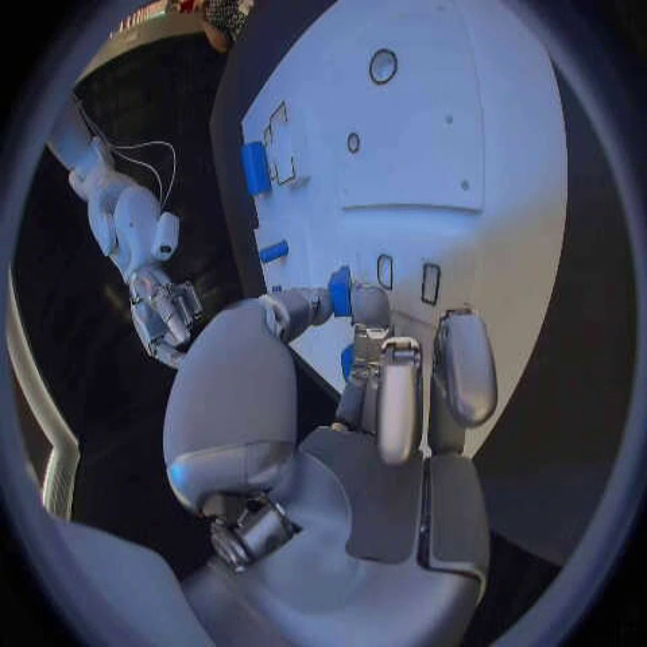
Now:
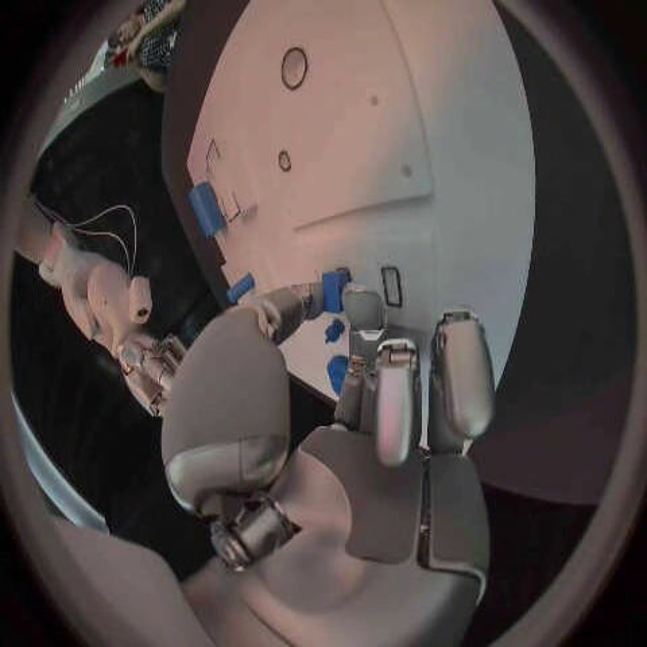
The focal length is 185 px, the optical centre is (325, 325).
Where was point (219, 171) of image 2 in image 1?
[281, 134]
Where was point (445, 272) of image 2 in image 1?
[480, 283]
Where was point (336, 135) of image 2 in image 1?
[408, 135]
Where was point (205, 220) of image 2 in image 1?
[251, 178]
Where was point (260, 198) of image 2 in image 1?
[316, 171]
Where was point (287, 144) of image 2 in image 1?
[360, 129]
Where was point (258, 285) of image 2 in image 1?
[290, 254]
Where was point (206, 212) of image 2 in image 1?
[256, 170]
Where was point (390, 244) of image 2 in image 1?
[436, 245]
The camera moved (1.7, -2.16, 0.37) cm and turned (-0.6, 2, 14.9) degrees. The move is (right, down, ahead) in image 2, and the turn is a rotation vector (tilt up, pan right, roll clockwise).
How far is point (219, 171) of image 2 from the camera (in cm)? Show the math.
In image 1: (281, 134)
Lens distortion: too large to triangulate
Depth ≈ 15.4 cm
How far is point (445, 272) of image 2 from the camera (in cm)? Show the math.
In image 1: (480, 283)
Lens distortion: too large to triangulate
Depth ≈ 8.8 cm
